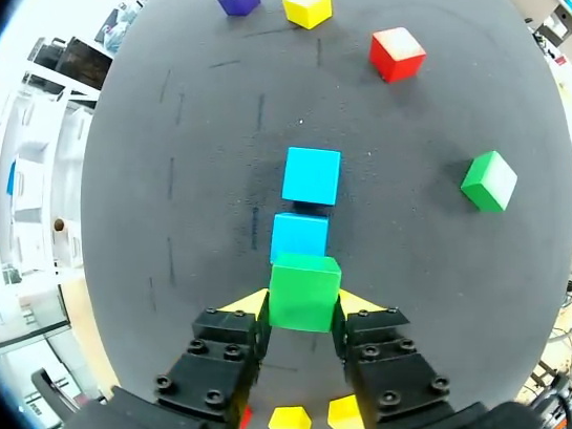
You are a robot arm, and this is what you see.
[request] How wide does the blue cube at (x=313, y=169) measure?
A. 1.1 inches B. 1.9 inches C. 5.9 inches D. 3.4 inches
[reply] A.
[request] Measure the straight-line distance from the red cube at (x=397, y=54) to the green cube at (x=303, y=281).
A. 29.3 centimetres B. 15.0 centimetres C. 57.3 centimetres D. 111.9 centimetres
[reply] B.
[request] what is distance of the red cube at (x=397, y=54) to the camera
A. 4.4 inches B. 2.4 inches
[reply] A.
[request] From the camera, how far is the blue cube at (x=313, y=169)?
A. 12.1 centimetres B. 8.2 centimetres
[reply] A.
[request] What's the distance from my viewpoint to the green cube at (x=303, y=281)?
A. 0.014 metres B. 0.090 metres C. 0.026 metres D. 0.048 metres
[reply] B.
